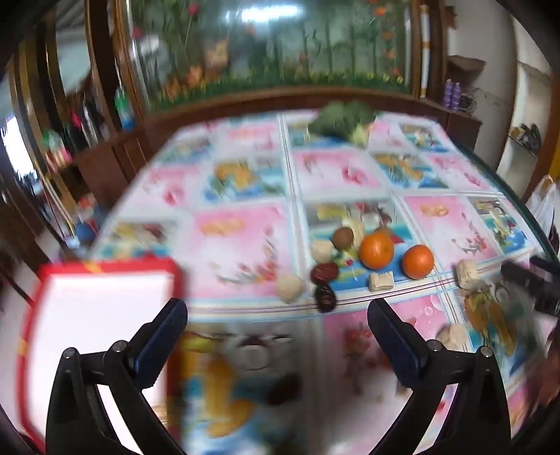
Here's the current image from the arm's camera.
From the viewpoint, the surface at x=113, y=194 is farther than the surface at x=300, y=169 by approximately 83 cm.
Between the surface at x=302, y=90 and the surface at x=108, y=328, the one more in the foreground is the surface at x=108, y=328.
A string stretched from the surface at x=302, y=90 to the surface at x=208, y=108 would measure 54 cm.
